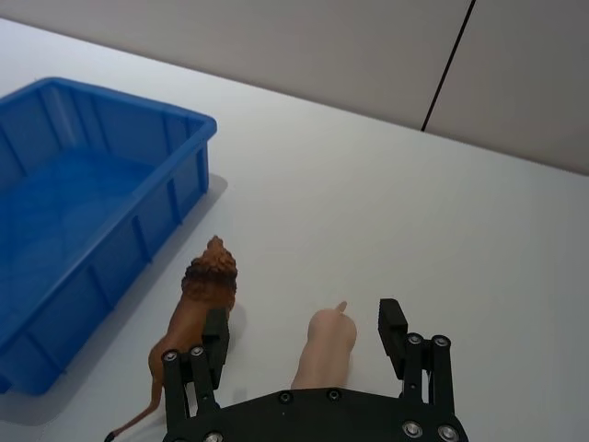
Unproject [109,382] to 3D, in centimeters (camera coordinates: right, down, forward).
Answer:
(-11.1, 9.8, 21.8)

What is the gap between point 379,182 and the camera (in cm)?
39.1

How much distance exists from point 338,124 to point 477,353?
315 millimetres

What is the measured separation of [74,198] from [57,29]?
0.450 m

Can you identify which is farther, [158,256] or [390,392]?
[158,256]

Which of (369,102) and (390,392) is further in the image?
(369,102)

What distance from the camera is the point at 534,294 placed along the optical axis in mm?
301

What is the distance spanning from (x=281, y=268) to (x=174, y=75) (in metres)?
0.378

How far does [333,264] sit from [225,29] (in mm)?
381

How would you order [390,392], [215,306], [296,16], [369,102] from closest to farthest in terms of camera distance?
[215,306] → [390,392] → [296,16] → [369,102]

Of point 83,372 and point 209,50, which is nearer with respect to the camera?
point 83,372

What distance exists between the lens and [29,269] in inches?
10.54

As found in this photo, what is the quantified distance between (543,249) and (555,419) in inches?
6.43

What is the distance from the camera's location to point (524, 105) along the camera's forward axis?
1.378 feet

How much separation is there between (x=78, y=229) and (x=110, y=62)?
1.159ft

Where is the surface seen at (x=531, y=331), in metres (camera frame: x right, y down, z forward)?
(0.183, 0.085, 0.275)

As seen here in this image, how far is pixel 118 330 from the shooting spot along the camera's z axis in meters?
0.242

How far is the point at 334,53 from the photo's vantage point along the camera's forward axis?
467mm

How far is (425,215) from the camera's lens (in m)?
0.359

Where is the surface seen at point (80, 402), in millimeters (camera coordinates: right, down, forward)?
(-123, 105, 208)

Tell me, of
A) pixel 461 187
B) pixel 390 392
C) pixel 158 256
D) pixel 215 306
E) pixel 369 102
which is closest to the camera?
pixel 215 306

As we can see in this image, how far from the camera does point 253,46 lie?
1.639 ft

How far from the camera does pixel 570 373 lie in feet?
0.833
